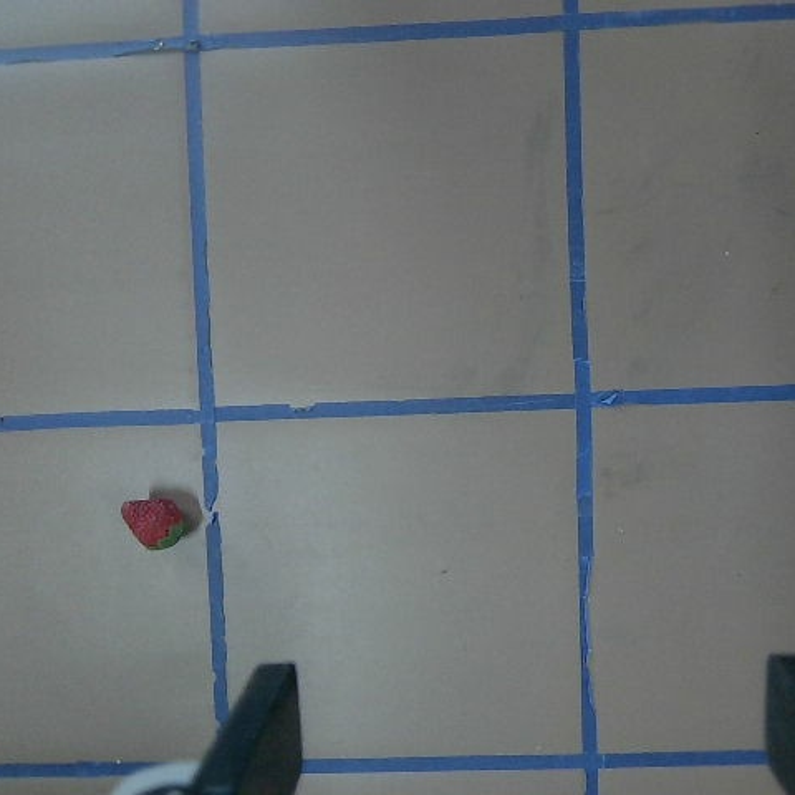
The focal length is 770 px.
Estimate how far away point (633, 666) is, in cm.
50.1
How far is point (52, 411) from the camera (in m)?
0.504
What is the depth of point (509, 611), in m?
0.502
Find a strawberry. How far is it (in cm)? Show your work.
Position in the image: (156, 522)
Endpoints: (153, 499), (153, 549)
Span in the image = 549 - 499 = 50 px
Physical span ≈ 3.1 cm
Depth = focal length · physical span / span in the image = 770 · 3.1 / 50 = 47.7 cm
